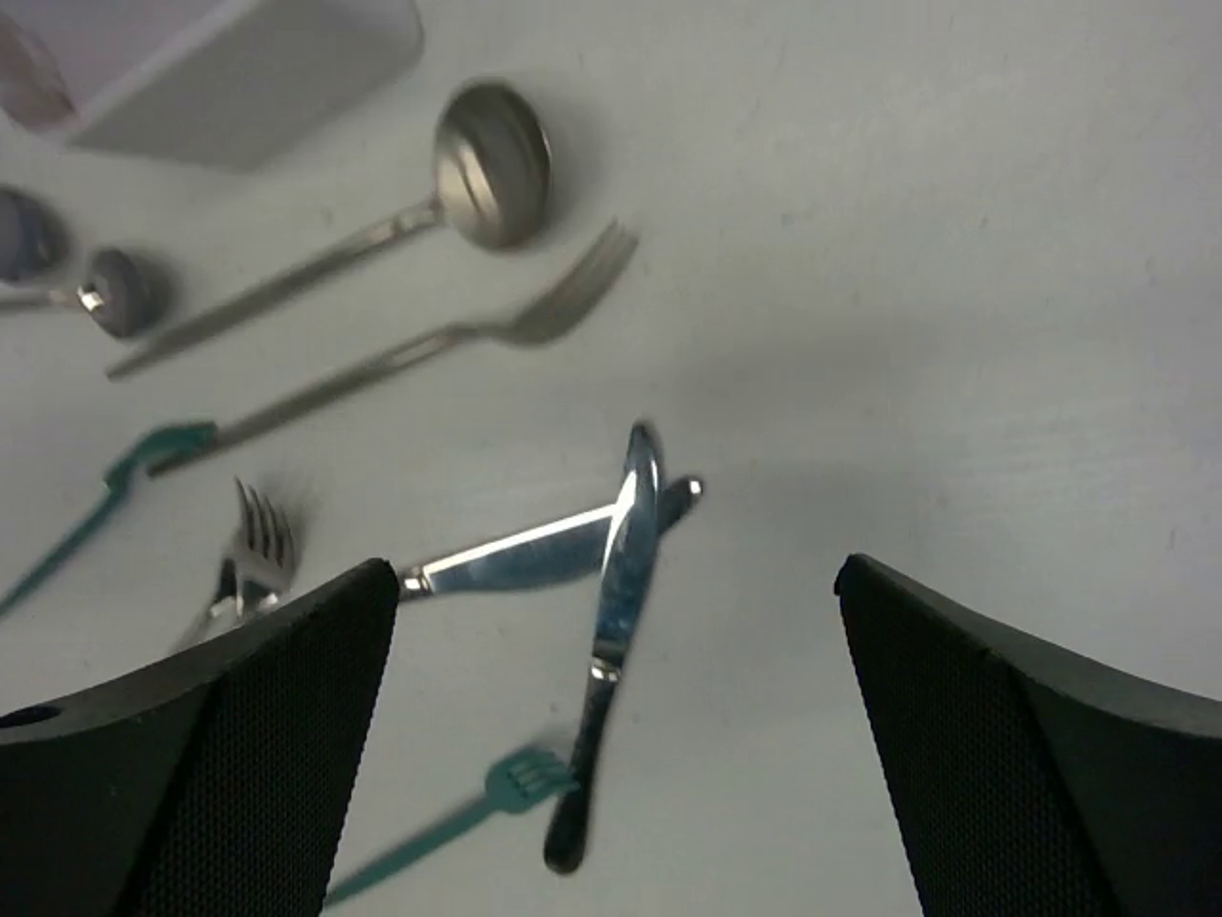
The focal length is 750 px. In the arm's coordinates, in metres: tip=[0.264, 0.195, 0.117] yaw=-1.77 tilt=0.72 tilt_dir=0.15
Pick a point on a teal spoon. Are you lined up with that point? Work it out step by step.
Teal spoon: at (531, 774)
Spot straight below the gripper: (713, 460)
Error right in the picture ≈ -0.069 m
Error up in the picture ≈ -0.129 m
Picture right, in the arm's axes = (cos(yaw), sin(yaw)) = (cos(-1.77), sin(-1.77)) = (-0.198, -0.980)
Picture up, in the arm's axes = (-sin(yaw), cos(yaw)) = (0.980, -0.198)
Move = error right × picture right + error up × picture up = -0.069 × (-0.198, -0.980) + (-0.129) × (0.980, -0.198) = (-0.113, 0.093) m
Goal = tip + move = (0.264, 0.195) + (-0.113, 0.093) = (0.151, 0.288) m
Length of the move = √((-0.113)² + 0.093²) = 0.146 m
Lined up (within 0.02 m)? 0.146 ≥ 0.02, so no
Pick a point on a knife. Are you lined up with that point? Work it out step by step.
Knife: at (631, 554)
Spot straight below the gripper: (713, 460)
Error right in the picture ≈ -0.028 m
Error up in the picture ≈ -0.034 m
Picture right, in the arm's axes = (cos(yaw), sin(yaw)) = (cos(-1.77), sin(-1.77)) = (-0.198, -0.980)
Picture up, in the arm's axes = (-sin(yaw), cos(yaw)) = (0.980, -0.198)
Move = error right × picture right + error up × picture up = -0.028 × (-0.198, -0.980) + (-0.034) × (0.980, -0.198) = (-0.028, 0.034) m
Goal = tip + move = (0.264, 0.195) + (-0.028, 0.034) = (0.236, 0.229) m
Length of the move = √((-0.028)² + 0.034²) = 0.044 m
Lined up (within 0.02 m)? 0.044 ≥ 0.02, so no
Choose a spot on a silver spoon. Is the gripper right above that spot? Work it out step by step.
Silver spoon: at (489, 148)
Spot straight below the gripper: (713, 460)
Error right in the picture ≈ -0.063 m
Error up in the picture ≈ 0.094 m
Picture right, in the arm's axes = (cos(yaw), sin(yaw)) = (cos(-1.77), sin(-1.77)) = (-0.198, -0.980)
Picture up, in the arm's axes = (-sin(yaw), cos(yaw)) = (0.980, -0.198)
Move = error right × picture right + error up × picture up = -0.063 × (-0.198, -0.980) + 0.094 × (0.980, -0.198) = (0.105, 0.043) m
Goal = tip + move = (0.264, 0.195) + (0.105, 0.043) = (0.369, 0.238) m
Length of the move = √(0.105² + 0.043²) = 0.113 m
Lined up (within 0.02 m)? 0.113 ≥ 0.02, so no
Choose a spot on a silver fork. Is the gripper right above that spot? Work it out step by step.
Silver fork: at (256, 572)
Spot straight below the gripper: (713, 460)
Error right in the picture ≈ -0.184 m
Error up in the picture ≈ -0.054 m
Picture right, in the arm's axes = (cos(yaw), sin(yaw)) = (cos(-1.77), sin(-1.77)) = (-0.198, -0.980)
Picture up, in the arm's axes = (-sin(yaw), cos(yaw)) = (0.980, -0.198)
Move = error right × picture right + error up × picture up = -0.184 × (-0.198, -0.980) + (-0.054) × (0.980, -0.198) = (-0.016, 0.191) m
Goal = tip + move = (0.264, 0.195) + (-0.016, 0.191) = (0.248, 0.386) m
Length of the move = √((-0.016)² + 0.191²) = 0.192 m
Lined up (within 0.02 m)? 0.192 ≥ 0.02, so no
